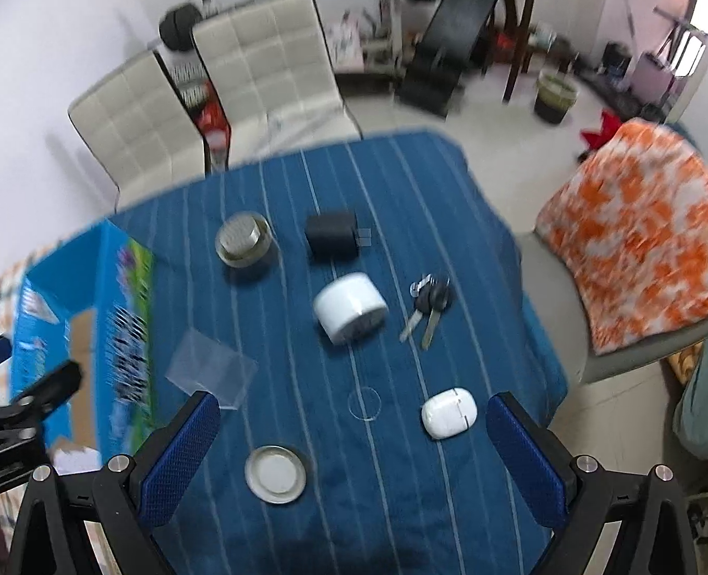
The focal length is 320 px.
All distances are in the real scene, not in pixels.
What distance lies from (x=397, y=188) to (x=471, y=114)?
144.6 centimetres

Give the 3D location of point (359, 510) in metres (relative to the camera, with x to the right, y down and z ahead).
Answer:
(0.007, 0.230, 0.275)

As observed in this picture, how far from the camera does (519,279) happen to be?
1.460 ft

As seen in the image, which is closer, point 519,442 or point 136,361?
point 519,442

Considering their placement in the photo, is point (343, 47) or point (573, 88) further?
point (343, 47)

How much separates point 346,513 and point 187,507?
0.199 metres

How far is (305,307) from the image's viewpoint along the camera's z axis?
1.204ft

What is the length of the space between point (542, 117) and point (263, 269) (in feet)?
6.105

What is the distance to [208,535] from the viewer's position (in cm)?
26.9

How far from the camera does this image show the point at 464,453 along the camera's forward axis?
0.288 metres

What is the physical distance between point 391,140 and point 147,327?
442 millimetres

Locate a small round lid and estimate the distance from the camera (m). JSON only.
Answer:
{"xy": [276, 474], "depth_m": 0.284}

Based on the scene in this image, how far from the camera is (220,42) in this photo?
70.8 cm

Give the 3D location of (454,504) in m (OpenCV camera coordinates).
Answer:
(0.106, 0.225, 0.267)

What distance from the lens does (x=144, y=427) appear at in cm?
29.6

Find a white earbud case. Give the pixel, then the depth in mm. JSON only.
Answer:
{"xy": [447, 411], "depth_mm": 292}

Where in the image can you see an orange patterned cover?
(651, 230)

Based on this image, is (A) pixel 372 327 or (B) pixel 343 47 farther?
(B) pixel 343 47

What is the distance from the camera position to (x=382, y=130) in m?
1.463

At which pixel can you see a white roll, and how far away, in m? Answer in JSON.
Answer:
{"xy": [351, 308], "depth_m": 0.306}

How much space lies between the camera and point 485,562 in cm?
23.2
